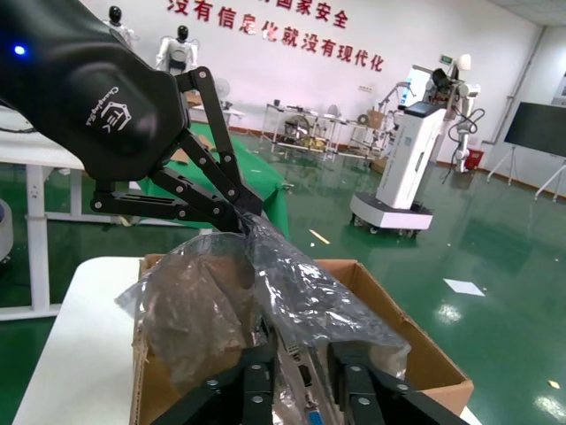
Q: Who is nearer to the camera, the point at (282, 92) or the point at (386, 197)?
A: The point at (386, 197) is nearer.
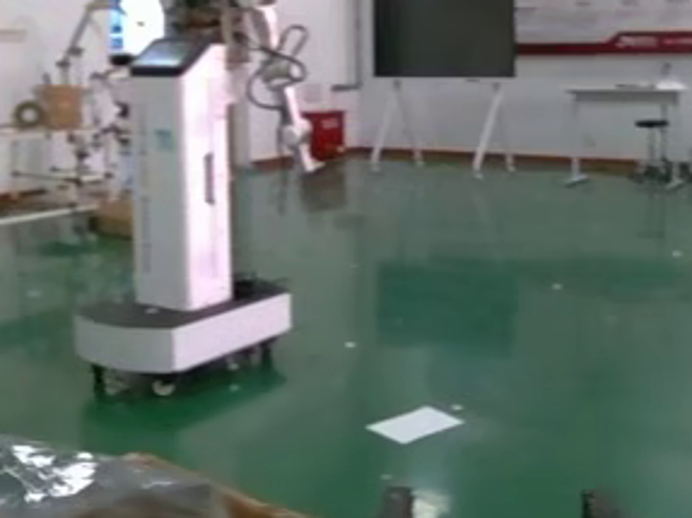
Q: Who is nearer to the camera, the point at (587, 27) or the point at (488, 499)?
A: The point at (488, 499) is nearer.
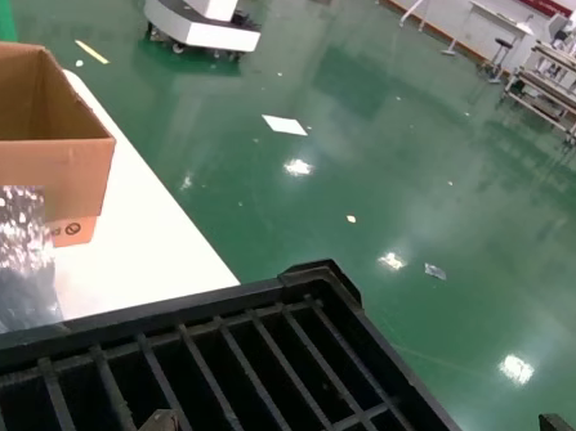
Q: Who is nearer to the camera, the point at (254, 35) or the point at (280, 144)?
A: The point at (280, 144) is nearer.
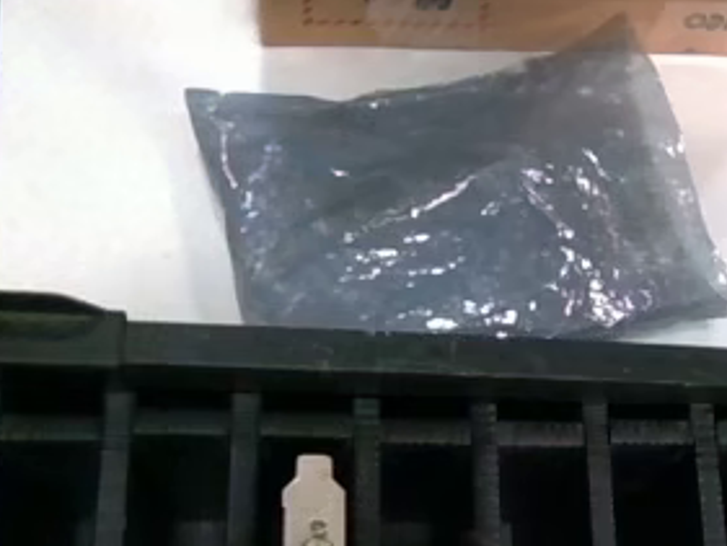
Q: Who is nearer to the camera, the point at (252, 234) or the point at (247, 485)?
A: The point at (247, 485) is nearer.
